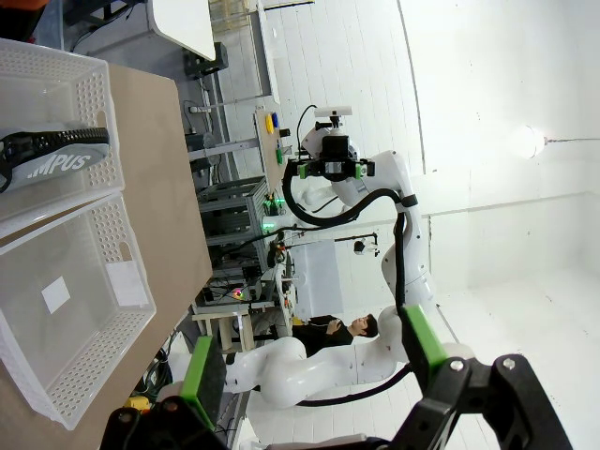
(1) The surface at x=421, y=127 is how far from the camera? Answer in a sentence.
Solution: The surface at x=421, y=127 is at a depth of 3.79 metres.
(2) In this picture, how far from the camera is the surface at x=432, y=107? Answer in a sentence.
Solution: The camera's distance to the surface at x=432, y=107 comes out to 3.70 metres.
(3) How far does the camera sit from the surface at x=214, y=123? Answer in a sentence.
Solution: Along the camera's viewing axis, the surface at x=214, y=123 is 3.79 metres out.
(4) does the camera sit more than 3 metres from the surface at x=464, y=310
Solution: Yes
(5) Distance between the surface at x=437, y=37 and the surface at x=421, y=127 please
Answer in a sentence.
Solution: The distance of the surface at x=437, y=37 from the surface at x=421, y=127 is about 1.15 metres.
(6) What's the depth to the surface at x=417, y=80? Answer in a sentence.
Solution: In this image, the depth of the surface at x=417, y=80 is roughly 3.63 metres.
